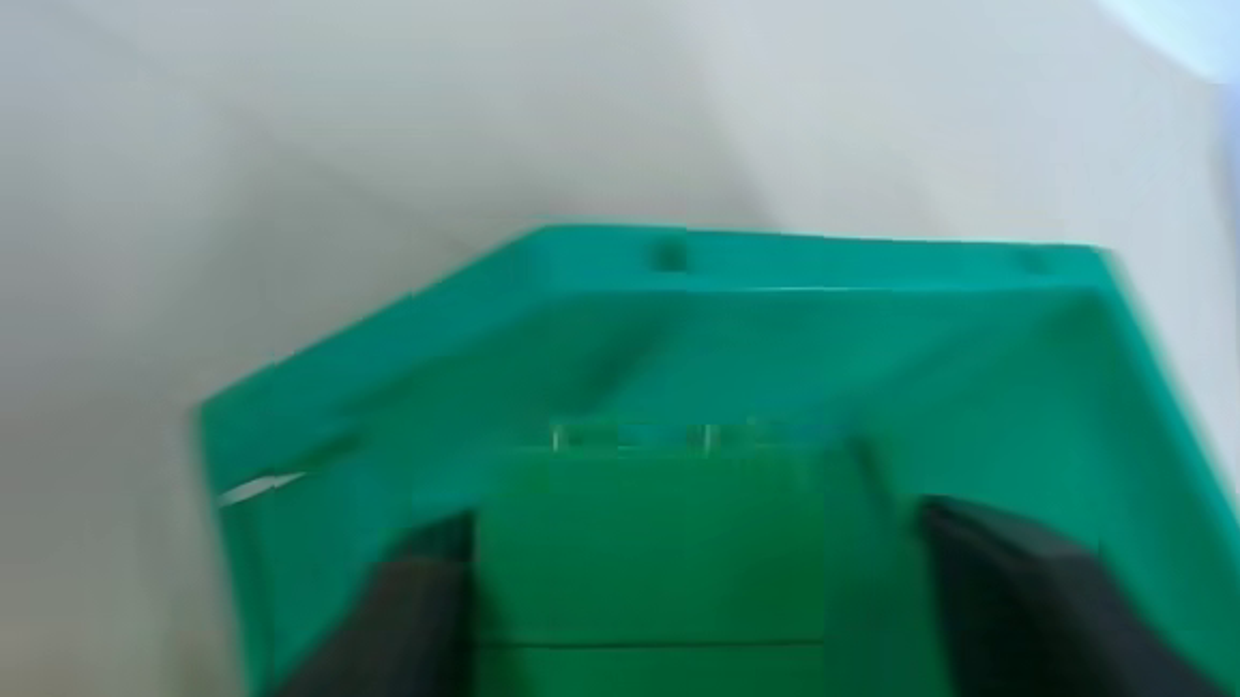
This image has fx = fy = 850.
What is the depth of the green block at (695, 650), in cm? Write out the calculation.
Real size ≈ 3.5 cm
Endpoints: (479, 650), (822, 650)
Size in the image = 822 - 479 = 343 px
Distance = focal length · real size / size in the image = 850 · 3.5 / 343 = 8.7 cm
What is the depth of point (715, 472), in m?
0.090
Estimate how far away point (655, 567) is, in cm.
8.7
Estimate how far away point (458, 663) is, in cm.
7.6
